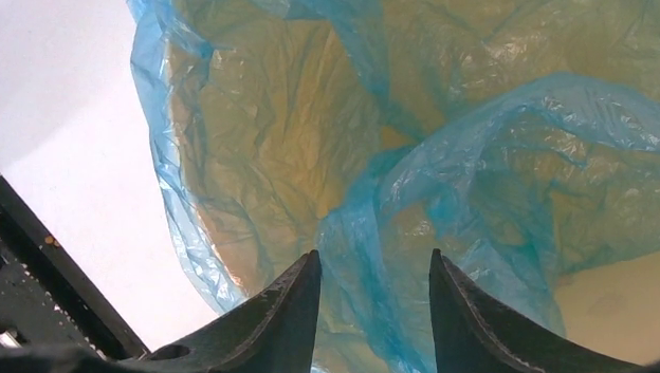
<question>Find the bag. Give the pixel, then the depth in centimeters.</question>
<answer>391,222, 16.3 cm</answer>
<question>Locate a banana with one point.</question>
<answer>can't see any banana</answer>
